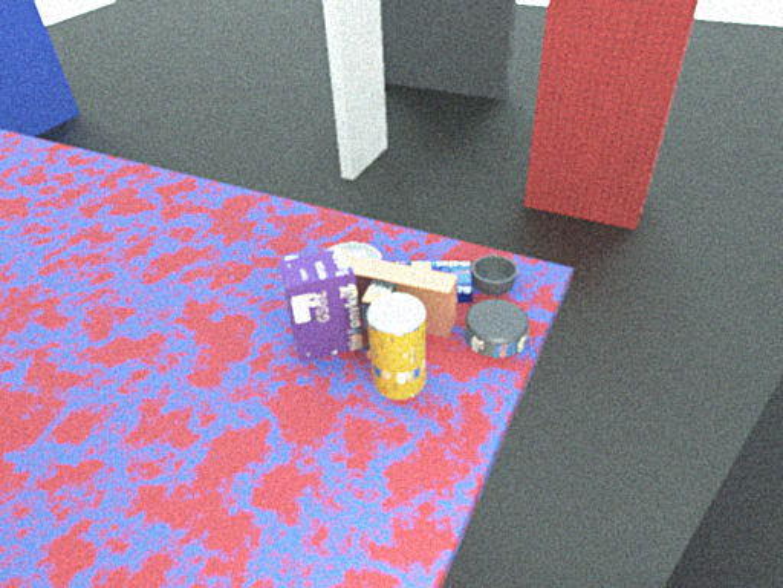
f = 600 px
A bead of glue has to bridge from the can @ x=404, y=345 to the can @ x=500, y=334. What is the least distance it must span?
75mm.
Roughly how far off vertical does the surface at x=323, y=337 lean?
0 degrees.
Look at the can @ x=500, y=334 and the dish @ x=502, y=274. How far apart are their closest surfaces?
40mm.
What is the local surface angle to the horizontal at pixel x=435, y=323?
90 degrees.
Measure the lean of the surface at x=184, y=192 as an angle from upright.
90 degrees.
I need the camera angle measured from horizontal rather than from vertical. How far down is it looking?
40 degrees.
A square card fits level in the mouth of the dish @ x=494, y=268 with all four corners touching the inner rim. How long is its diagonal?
60mm.
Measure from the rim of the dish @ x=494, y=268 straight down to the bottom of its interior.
25mm.
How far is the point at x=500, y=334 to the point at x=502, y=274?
168mm.
